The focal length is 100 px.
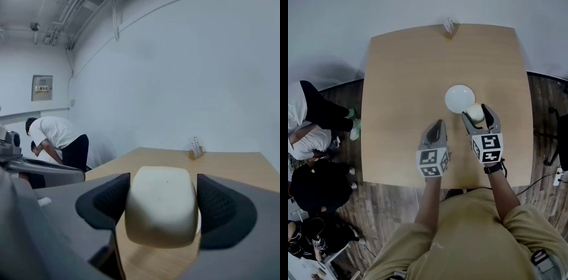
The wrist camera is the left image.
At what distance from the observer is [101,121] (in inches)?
53.57

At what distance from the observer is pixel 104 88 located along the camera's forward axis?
119.6 centimetres

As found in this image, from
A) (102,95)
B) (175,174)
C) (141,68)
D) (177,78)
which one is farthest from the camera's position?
(102,95)

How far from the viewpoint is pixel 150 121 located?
2.672ft

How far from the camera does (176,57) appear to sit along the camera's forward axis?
0.547 metres

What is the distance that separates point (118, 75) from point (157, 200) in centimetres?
121.2

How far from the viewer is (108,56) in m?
1.084

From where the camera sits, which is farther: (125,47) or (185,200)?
(125,47)

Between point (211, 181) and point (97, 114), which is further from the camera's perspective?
point (97, 114)

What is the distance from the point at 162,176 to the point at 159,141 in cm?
73.3

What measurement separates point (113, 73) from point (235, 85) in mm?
1220

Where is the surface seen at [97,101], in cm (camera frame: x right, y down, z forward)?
(-62.7, -53.1, 135.9)

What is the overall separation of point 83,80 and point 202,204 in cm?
227.6

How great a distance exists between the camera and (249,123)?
1.112 ft

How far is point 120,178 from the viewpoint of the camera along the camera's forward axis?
0.081 m

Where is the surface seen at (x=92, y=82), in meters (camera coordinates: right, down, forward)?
(-0.805, -0.880, 1.421)

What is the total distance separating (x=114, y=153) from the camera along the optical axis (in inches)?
51.56

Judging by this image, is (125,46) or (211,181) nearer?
(211,181)

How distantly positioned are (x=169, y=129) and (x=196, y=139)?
211mm

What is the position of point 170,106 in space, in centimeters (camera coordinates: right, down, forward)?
(21.8, -24.9, 66.7)

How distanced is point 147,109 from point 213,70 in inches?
22.92

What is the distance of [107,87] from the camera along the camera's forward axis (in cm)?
115.3

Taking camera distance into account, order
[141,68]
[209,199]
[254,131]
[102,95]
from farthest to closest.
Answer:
[102,95] → [141,68] → [254,131] → [209,199]
